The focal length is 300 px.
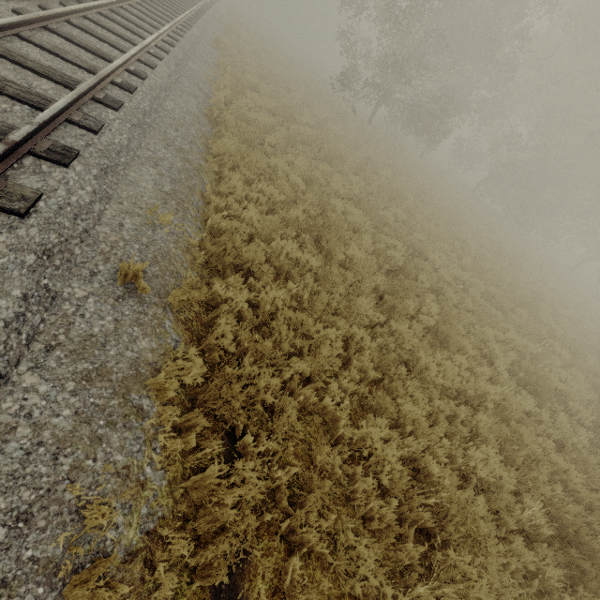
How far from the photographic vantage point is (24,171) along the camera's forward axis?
11.8 ft

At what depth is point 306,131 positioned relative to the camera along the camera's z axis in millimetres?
12773

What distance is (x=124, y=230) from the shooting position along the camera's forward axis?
3.98 meters

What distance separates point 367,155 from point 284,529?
60.5 feet

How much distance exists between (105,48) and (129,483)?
982 cm

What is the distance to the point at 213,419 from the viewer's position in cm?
329

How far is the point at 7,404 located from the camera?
2.25 m

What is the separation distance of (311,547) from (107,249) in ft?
13.0

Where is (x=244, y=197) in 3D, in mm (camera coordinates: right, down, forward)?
(-1289, -2373, 6934)

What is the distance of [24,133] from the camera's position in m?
3.68

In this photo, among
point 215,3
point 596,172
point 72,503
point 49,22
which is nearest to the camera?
point 72,503

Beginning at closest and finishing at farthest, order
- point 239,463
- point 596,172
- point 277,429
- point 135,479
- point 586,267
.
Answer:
point 135,479 < point 239,463 < point 277,429 < point 596,172 < point 586,267

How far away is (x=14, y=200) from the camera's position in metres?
3.20

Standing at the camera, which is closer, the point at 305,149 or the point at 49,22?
the point at 49,22

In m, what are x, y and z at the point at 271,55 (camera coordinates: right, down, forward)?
(-2.45, -20.91, 25.69)

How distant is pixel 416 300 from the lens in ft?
26.2

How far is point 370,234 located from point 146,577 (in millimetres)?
8628

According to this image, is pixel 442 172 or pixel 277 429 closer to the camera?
pixel 277 429

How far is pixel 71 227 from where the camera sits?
11.5 ft

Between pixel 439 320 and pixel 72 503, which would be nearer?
pixel 72 503

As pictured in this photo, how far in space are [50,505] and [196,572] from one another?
133cm
